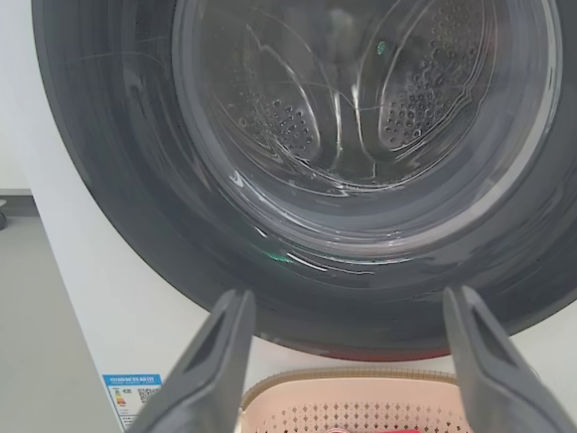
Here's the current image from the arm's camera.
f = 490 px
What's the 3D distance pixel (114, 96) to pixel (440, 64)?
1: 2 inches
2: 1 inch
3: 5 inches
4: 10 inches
4: 10 inches
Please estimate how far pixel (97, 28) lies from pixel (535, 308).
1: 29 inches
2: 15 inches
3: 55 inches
2: 15 inches
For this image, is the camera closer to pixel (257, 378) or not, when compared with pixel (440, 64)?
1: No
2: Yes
1: No
